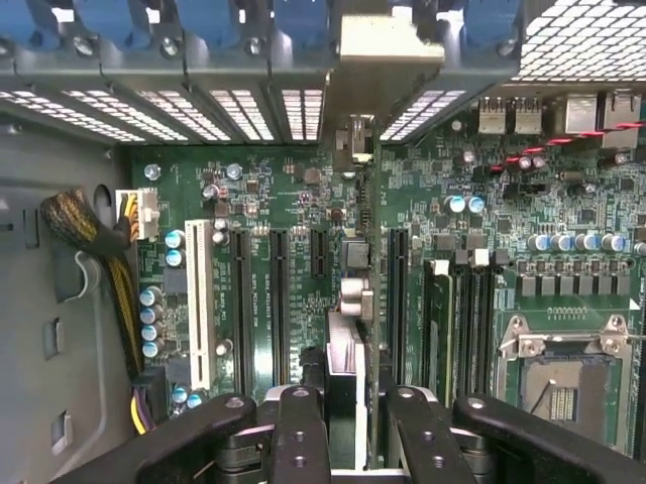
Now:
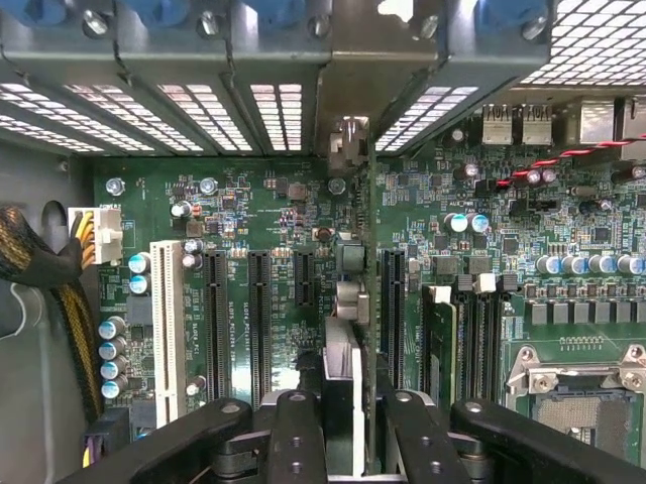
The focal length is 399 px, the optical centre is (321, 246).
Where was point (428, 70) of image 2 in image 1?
[424, 78]
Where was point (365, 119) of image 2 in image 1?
[371, 117]
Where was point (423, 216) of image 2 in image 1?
[425, 198]
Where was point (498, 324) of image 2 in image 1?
[491, 295]
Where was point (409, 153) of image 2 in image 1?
[413, 142]
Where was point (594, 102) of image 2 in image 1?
[578, 96]
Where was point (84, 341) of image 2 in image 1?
[128, 306]
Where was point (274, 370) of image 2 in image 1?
[292, 334]
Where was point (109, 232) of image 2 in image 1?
[150, 212]
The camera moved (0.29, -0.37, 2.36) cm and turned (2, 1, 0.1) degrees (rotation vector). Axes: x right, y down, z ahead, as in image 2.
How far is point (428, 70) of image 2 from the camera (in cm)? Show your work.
Match in image 1: (424, 78)
Lens distortion: small
Without the rotation = (424, 78) rotated by (-2, -1, -0.1) degrees = (415, 95)
Parallax in y = 95 - 70 = 25 px
Pixels from centre = 95 - 246 = -151 px
Depth = (focal length * move down - pixels from centre * move ahead) / parallax = (399 * (-0.37) - (-151) * 2.36) / 25 = (-147.63 - (-356.36)) / 25 = 208.73 / 25 = 8.3 cm
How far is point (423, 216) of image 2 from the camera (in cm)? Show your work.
Match in image 1: (425, 198)
Lens distortion: small
Without the rotation = (425, 198) rotated by (-2, -1, -0.1) degrees = (417, 212)
Parallax in x = 417 - 423 = -6 px, too small to triangulate
Depth by eye ≈ 18.7 cm
